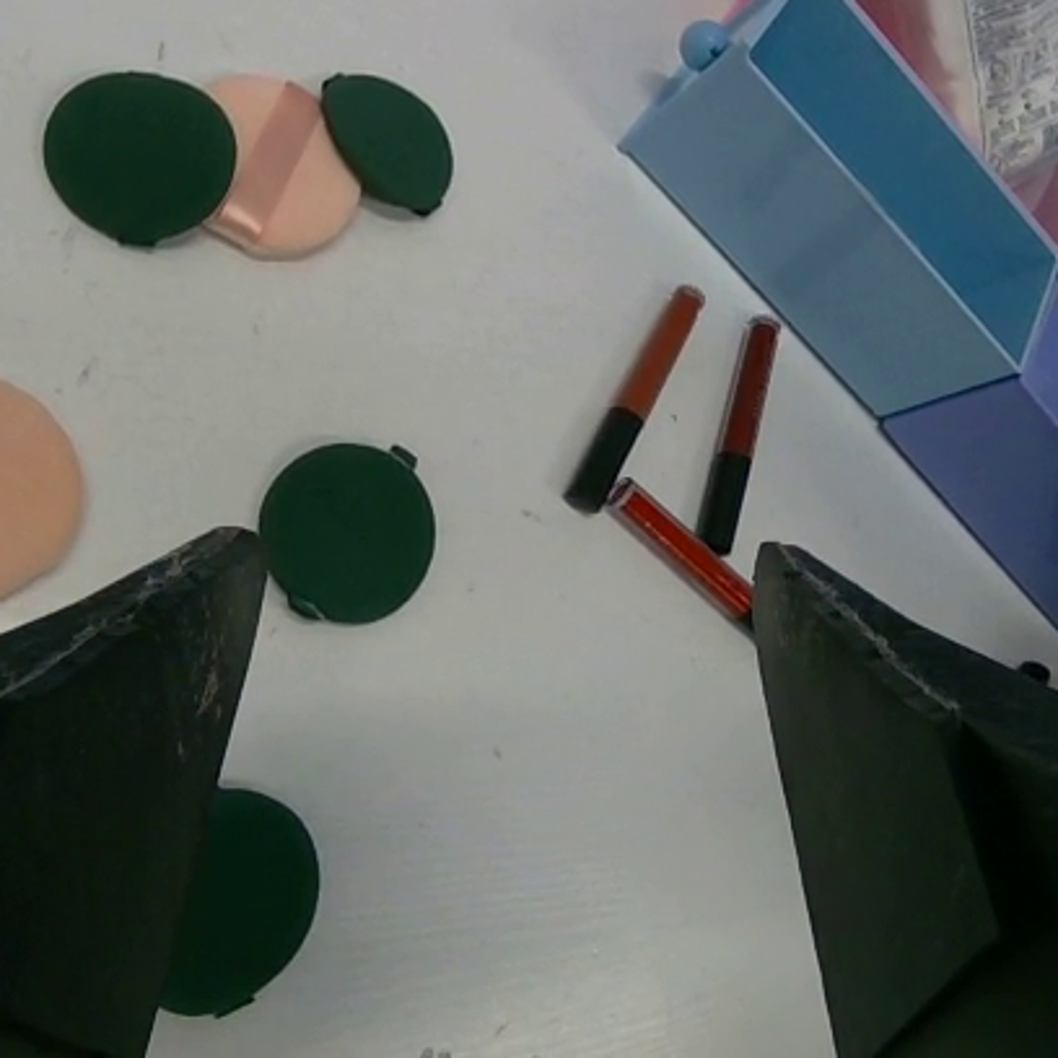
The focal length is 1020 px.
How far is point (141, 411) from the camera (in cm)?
28.1
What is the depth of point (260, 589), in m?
0.157
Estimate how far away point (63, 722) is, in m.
0.091
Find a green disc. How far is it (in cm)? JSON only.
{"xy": [141, 149], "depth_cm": 29.0}
